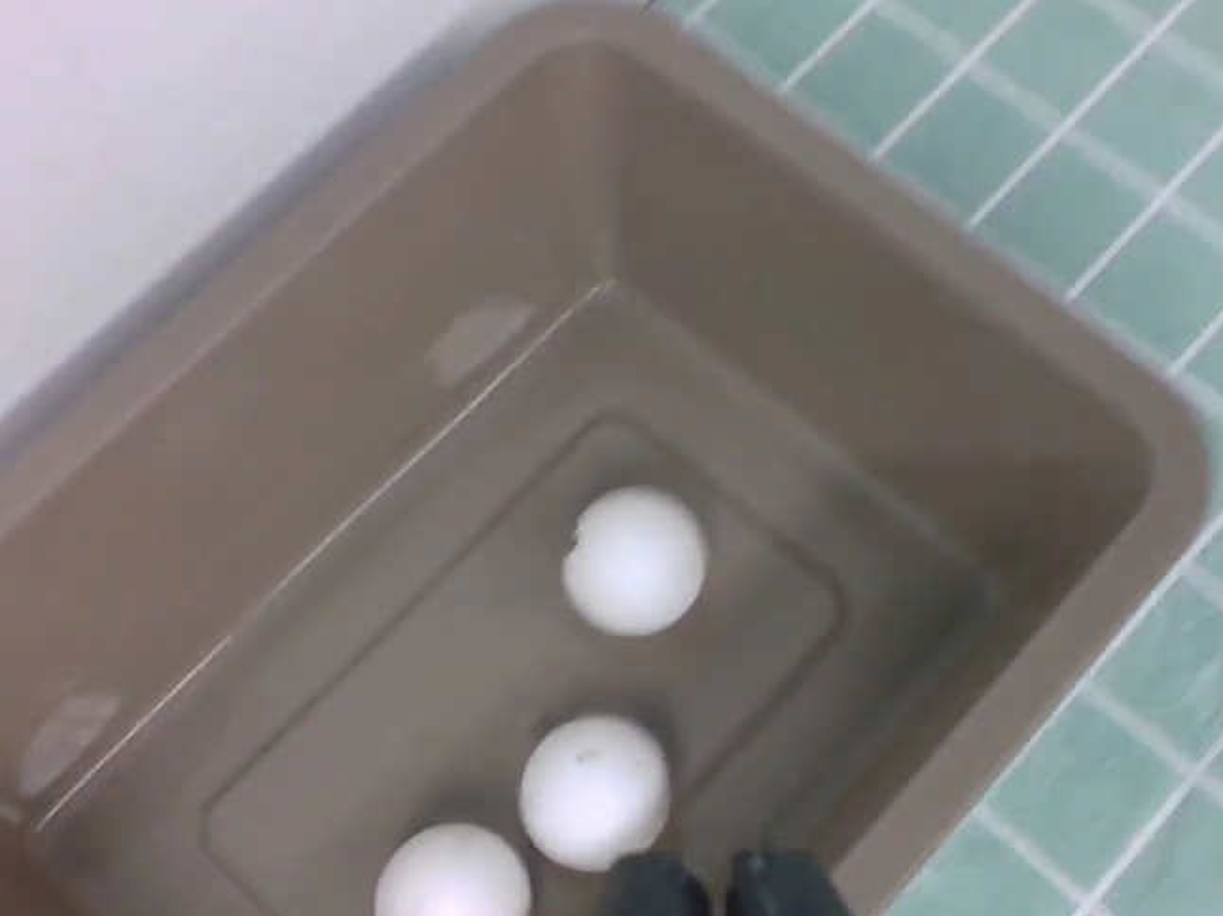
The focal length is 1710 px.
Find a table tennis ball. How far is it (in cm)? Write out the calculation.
Location: (451, 901)
Endpoints: (375, 903), (529, 903)
Size in pixels = 529 − 375 = 154 px
True size ≈ 3.9 cm
Distance = focal length × true size ÷ size in pixels = 1710 × 3.9 ÷ 154 = 43.3 cm
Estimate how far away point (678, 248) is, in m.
0.502
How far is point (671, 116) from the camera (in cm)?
46.2
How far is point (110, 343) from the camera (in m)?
0.451
